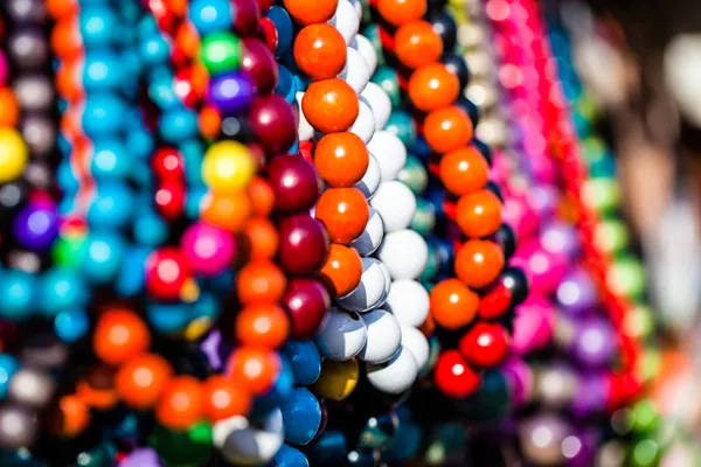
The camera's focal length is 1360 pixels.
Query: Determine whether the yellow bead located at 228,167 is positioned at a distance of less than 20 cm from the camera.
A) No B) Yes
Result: A) No
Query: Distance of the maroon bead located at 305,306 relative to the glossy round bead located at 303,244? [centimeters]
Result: 1.7 cm
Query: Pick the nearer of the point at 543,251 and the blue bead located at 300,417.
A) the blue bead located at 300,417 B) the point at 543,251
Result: A) the blue bead located at 300,417
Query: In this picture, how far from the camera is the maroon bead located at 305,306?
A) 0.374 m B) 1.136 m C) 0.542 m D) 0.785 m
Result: A) 0.374 m
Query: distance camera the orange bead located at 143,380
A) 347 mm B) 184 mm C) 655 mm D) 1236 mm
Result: A) 347 mm
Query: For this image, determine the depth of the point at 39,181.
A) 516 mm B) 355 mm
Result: B) 355 mm
